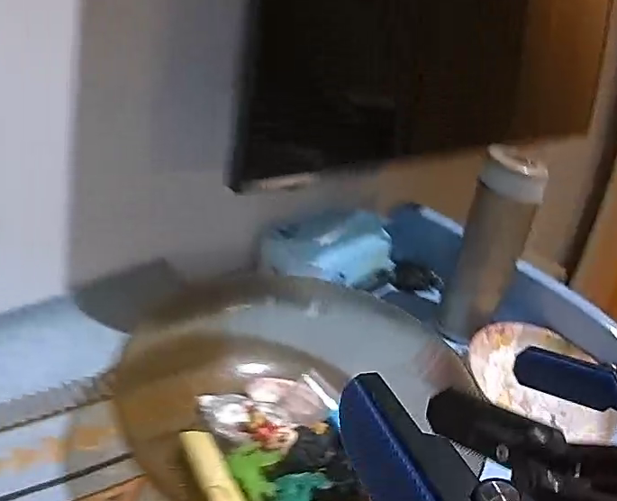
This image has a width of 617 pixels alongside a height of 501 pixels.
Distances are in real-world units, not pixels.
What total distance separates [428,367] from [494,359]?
0.147m

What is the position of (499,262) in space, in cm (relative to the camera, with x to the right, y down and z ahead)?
(19.8, 1.3, 54.5)

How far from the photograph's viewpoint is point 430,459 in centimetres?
9.2

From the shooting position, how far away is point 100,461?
348 mm

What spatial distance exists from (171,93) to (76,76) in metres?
0.091

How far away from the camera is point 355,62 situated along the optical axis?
0.441 meters

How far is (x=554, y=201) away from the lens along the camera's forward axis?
4.744 feet

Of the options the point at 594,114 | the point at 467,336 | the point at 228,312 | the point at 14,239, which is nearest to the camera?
the point at 14,239

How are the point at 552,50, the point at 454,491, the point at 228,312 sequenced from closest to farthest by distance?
the point at 454,491
the point at 228,312
the point at 552,50

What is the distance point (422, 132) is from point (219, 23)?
9.35 inches

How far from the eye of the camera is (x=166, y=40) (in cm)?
41.8

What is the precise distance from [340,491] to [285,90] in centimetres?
28.7

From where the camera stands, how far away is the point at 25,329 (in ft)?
1.406

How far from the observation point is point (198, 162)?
503 mm

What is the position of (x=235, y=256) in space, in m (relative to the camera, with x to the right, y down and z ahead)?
(-0.079, 0.006, 0.601)

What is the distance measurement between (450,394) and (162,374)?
26.1cm

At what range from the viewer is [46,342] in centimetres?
43.0

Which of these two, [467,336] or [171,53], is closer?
[171,53]

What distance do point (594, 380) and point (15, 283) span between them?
1.393ft

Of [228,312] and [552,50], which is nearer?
[228,312]

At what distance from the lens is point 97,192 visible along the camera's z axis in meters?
0.438

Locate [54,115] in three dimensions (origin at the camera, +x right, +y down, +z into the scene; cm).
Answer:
(-18.8, -10.3, 37.7)

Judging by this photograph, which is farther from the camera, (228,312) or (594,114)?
(594,114)
